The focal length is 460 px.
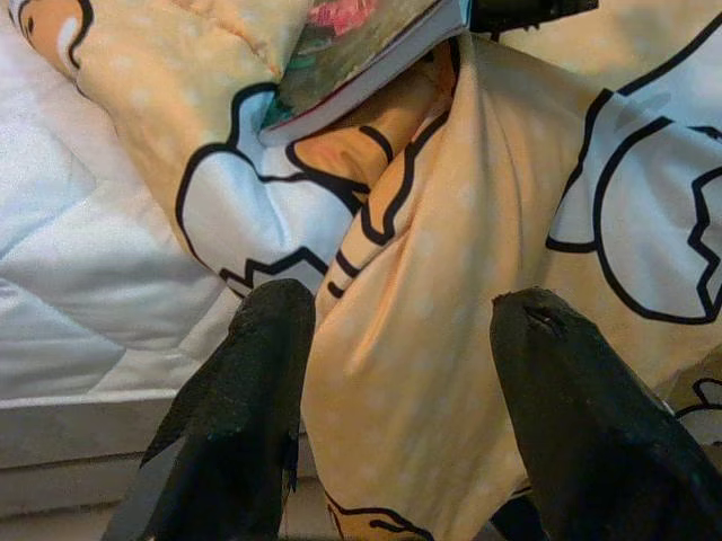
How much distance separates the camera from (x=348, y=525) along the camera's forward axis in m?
0.32

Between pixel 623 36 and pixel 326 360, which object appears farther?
pixel 623 36

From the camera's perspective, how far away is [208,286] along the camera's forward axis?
283mm

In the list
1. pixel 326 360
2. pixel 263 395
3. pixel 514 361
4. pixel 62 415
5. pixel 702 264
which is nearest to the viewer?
pixel 263 395

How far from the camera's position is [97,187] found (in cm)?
28.4

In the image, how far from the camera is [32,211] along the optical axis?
280 mm

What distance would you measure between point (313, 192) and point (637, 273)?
0.642 ft

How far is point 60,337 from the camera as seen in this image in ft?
0.98

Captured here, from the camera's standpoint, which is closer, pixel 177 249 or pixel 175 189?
pixel 175 189

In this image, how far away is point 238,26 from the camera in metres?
0.30

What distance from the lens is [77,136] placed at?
0.30 m

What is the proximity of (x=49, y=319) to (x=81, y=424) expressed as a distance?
0.462 ft

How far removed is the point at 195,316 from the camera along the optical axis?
0.29m

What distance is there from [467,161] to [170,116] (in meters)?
0.15

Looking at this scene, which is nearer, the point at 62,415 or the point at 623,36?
the point at 623,36

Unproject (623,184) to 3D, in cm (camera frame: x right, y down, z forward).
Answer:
(14.6, -5.0, 26.0)

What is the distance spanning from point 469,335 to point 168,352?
202 mm

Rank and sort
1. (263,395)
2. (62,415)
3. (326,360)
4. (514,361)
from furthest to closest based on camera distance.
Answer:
(62,415) → (326,360) → (514,361) → (263,395)

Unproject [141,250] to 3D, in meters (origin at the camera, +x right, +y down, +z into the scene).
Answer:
(-0.134, -0.013, 0.275)

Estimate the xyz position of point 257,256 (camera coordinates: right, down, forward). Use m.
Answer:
(-0.055, -0.008, 0.235)

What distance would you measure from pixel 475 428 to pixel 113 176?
0.28 m

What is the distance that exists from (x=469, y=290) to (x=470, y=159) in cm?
6.7

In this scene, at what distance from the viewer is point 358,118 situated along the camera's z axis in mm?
263
